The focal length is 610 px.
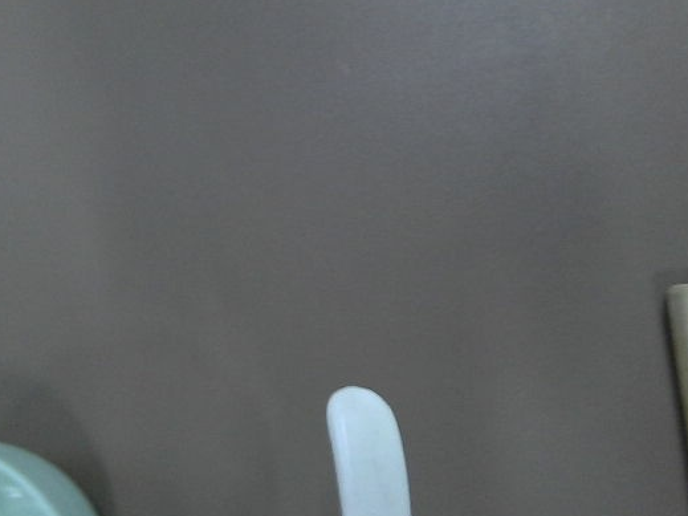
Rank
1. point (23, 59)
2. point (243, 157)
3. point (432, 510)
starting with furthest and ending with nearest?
point (23, 59) > point (243, 157) > point (432, 510)

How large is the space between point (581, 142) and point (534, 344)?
0.284 ft

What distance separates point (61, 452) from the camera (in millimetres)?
288

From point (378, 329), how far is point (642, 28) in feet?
0.547

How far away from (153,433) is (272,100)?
164 mm

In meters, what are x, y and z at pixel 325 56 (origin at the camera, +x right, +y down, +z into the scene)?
(-0.008, -0.091, 0.280)

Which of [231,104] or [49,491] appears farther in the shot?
[231,104]

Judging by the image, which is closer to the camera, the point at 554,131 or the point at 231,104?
the point at 554,131

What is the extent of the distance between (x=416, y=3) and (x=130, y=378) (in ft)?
0.706

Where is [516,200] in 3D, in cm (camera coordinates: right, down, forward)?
(7.3, -2.4, 26.3)

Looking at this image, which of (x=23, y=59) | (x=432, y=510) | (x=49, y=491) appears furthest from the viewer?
(x=23, y=59)

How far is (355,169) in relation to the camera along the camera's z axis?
0.902 ft

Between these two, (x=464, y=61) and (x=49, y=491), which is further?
(x=464, y=61)

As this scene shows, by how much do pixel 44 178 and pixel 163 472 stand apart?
0.154 m

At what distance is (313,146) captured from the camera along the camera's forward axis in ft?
0.914

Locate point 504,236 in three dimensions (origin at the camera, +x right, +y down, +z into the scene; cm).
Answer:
(6.8, -0.9, 26.3)

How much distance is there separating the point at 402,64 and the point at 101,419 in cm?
21.5

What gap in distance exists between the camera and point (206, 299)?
28.2 cm

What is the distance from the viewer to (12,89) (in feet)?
0.997

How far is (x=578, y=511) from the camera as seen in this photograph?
25.0 cm

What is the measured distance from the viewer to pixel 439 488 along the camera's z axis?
26.0 centimetres

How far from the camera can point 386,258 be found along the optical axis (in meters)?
0.270

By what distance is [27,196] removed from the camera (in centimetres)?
29.9
